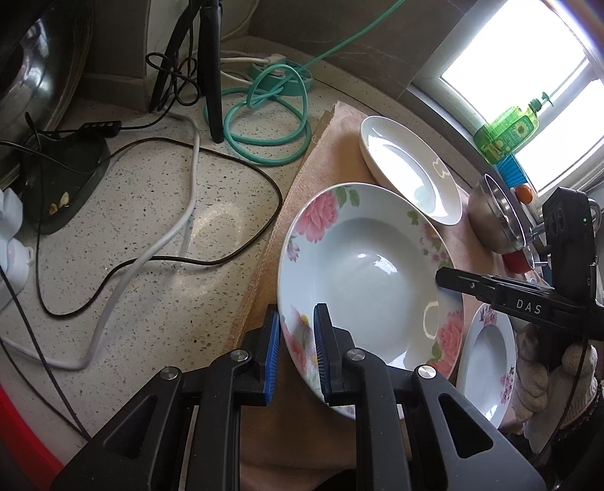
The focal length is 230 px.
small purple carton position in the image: not found
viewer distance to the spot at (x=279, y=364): 0.14 m
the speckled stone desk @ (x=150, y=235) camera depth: 0.17 m
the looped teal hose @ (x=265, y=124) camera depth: 0.28 m
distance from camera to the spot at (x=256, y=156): 0.23 m
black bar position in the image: (x=490, y=292)
